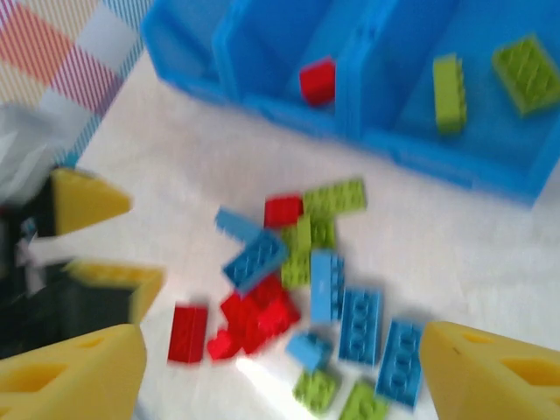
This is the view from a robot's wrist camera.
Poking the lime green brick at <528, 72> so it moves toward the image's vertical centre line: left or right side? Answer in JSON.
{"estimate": "right"}

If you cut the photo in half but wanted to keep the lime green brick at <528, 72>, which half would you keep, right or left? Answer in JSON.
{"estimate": "right"}

